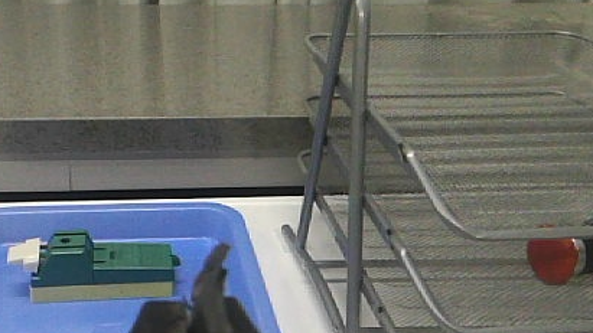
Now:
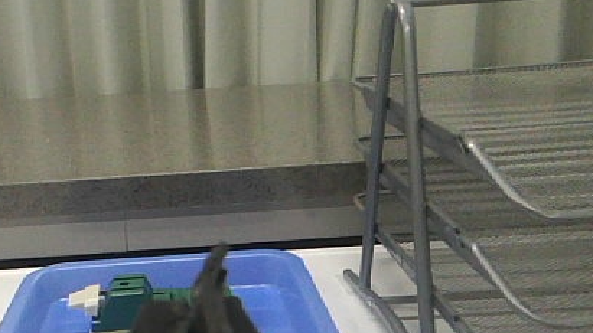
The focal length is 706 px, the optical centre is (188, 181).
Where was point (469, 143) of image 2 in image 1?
[408, 152]
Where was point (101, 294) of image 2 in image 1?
[42, 248]
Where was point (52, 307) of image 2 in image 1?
out of view
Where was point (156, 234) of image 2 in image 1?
[100, 175]
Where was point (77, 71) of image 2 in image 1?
out of view
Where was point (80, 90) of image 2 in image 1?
out of view
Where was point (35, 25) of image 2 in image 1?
out of view
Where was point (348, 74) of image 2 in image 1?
out of view
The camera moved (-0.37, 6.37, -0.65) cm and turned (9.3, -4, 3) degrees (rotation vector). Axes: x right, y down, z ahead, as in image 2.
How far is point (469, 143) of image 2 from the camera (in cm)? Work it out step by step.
In image 1: (408, 152)
Lens distortion: small
With the camera's turn undone = (408, 152) rotated by (-9.3, 4, -3) degrees = (466, 255)
Disparity in y = 255 - 143 = 112 px
Pixels from centre = 255 - 181 = 74 px
Depth = (focal length * move down - pixels from centre * move ahead) / disparity = (706 * 6.37 - 74 * (-0.65)) / 112 = (4497.22 - (-48.1)) / 112 = 4545.32 / 112 = 40.6 cm
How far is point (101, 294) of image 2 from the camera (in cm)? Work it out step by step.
In image 1: (42, 248)
Lens distortion: small
With the camera's turn undone = (42, 248) rotated by (-9.3, 4, -3) degrees = (96, 371)
Disparity in y = 371 - 294 = 77 px
Pixels from centre = 371 - 181 = 190 px
Depth = (focal length * move down - pixels from centre * move ahead) / disparity = (706 * 6.37 - 190 * (-0.65)) / 77 = (4497.22 - (-123.5)) / 77 = 4620.72 / 77 = 60.0 cm
